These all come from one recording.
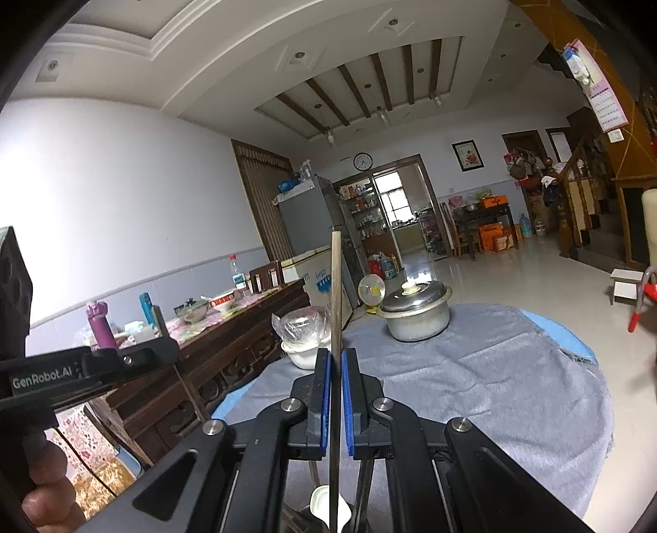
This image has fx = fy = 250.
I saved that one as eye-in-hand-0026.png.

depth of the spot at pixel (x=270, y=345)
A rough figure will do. About 88 centimeters from the camera.
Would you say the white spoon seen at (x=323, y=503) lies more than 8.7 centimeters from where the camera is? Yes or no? yes
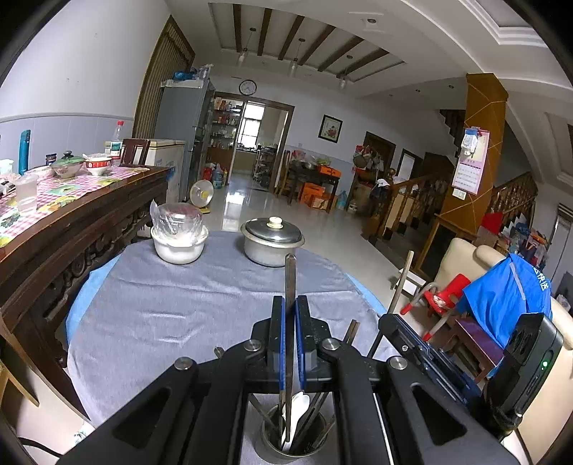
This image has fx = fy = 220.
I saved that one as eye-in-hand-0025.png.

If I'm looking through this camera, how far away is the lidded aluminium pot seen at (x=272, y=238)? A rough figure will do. I'd say 68 centimeters.
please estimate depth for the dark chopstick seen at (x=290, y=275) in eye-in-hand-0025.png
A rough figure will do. The camera is 13 centimeters from the dark chopstick seen at (x=290, y=275) in eye-in-hand-0025.png.
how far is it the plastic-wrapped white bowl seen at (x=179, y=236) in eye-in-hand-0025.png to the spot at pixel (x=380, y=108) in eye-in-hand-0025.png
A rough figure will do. My estimate is 555 centimeters.
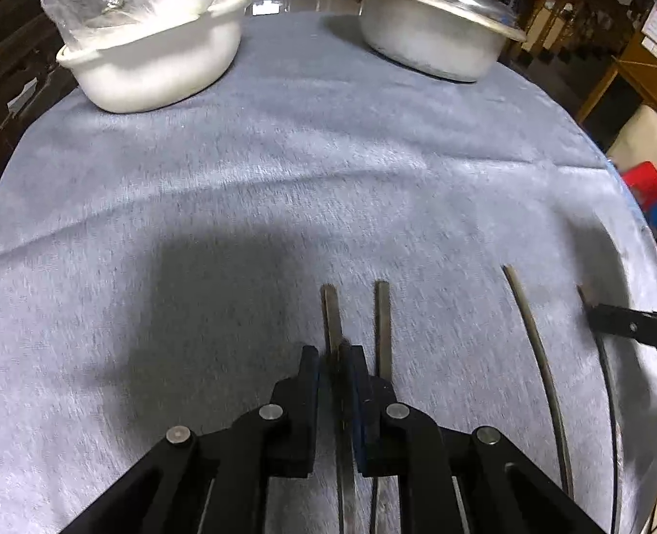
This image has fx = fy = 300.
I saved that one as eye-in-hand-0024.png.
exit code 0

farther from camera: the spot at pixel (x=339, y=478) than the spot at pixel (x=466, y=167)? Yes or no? no
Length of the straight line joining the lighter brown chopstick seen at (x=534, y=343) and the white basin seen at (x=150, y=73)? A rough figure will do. Around 31 centimeters, point to point.
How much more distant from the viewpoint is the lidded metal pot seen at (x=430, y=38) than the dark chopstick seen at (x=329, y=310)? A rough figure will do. The gap is 9 centimeters.
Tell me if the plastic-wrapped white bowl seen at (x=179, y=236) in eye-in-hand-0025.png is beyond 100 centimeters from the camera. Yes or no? no
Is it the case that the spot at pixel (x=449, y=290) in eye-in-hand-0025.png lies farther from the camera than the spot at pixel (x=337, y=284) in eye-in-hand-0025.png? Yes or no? yes
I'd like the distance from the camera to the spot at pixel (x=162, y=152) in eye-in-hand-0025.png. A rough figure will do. The spot at pixel (x=162, y=152) in eye-in-hand-0025.png sits about 159 centimeters away.
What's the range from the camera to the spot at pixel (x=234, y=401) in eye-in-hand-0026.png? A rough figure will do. Depth: 60 centimeters.
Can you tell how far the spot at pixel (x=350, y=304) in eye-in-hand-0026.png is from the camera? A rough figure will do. The camera is 301 centimeters from the spot at pixel (x=350, y=304) in eye-in-hand-0026.png.
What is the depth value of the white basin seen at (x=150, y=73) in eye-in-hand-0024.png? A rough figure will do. About 15 centimeters.
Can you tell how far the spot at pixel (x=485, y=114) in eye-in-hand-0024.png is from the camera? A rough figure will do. I'd estimate 25 centimeters.
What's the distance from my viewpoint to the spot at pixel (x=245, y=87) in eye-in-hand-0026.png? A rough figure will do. 177 centimeters from the camera.
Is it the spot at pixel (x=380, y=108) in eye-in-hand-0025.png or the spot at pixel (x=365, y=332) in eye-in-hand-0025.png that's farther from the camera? The spot at pixel (x=380, y=108) in eye-in-hand-0025.png lies farther out.
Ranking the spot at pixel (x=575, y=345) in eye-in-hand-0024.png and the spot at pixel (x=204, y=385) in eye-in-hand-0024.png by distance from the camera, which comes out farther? The spot at pixel (x=575, y=345) in eye-in-hand-0024.png is the farther one.
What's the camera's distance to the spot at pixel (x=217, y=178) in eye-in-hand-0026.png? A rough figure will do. The camera is 223 centimeters from the spot at pixel (x=217, y=178) in eye-in-hand-0026.png.
